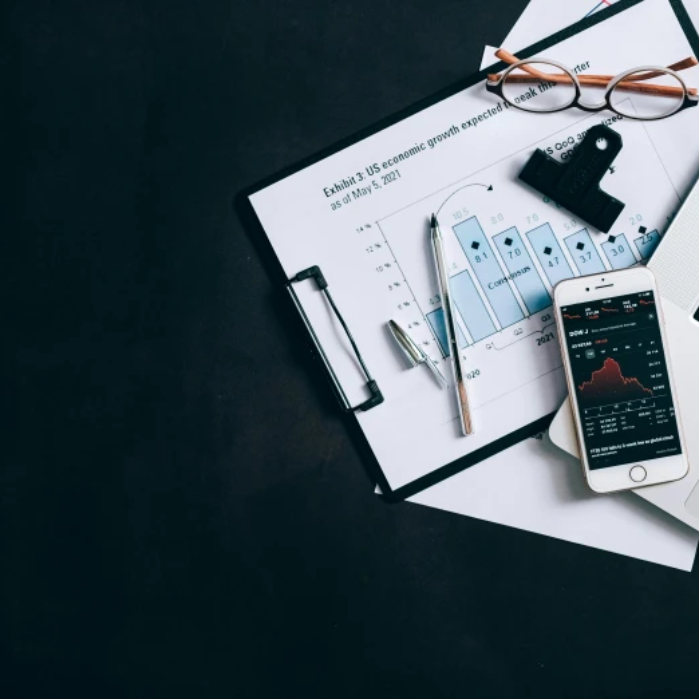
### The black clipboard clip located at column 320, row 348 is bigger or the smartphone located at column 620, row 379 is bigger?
the smartphone

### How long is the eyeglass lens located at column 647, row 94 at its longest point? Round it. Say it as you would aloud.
five centimetres

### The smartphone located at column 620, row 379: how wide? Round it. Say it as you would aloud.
six centimetres

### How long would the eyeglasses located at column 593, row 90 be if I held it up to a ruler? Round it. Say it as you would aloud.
fourteen centimetres

